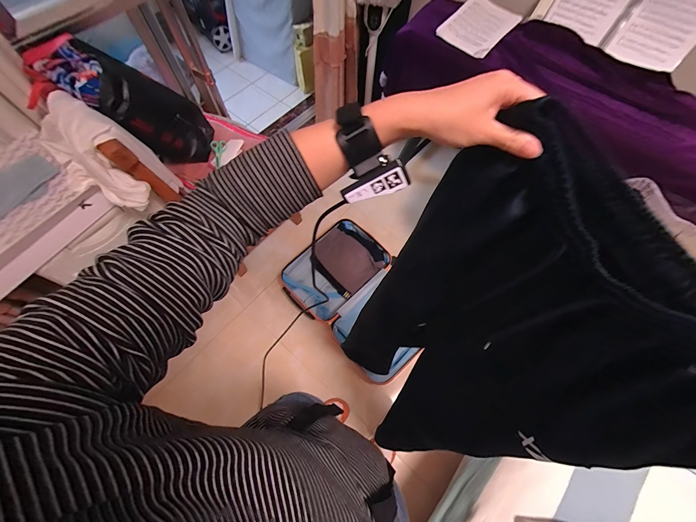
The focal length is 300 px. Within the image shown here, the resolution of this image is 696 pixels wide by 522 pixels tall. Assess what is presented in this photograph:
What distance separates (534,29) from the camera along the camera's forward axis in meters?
1.168

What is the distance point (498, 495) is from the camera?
76.7 cm

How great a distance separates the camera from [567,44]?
1.140m

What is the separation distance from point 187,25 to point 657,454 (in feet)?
5.139

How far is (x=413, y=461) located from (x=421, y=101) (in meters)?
1.404

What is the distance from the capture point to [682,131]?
97.3cm

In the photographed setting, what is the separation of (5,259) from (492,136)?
1.170 m

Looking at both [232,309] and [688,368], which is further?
[232,309]

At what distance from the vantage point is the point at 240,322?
150.9 cm

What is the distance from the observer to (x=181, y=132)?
1092mm

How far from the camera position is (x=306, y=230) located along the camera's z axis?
1.742m

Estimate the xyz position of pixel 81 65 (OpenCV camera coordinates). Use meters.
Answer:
(-0.827, -0.606, 0.921)

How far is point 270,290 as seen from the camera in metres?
1.593

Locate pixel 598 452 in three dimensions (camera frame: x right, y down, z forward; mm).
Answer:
(276, 212, 328)

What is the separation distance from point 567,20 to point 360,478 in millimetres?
1634

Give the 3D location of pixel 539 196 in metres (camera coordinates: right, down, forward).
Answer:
(0.186, -0.063, 0.289)

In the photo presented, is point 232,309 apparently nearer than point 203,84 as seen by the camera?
No

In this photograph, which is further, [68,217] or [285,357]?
[285,357]

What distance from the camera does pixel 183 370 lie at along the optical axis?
1390 mm

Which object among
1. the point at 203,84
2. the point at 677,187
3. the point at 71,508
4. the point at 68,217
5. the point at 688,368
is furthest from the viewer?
the point at 203,84

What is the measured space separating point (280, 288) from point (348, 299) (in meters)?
0.386

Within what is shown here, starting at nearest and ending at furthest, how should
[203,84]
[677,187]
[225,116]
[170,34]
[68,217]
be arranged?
[68,217], [677,187], [170,34], [203,84], [225,116]

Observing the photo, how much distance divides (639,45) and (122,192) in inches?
70.20
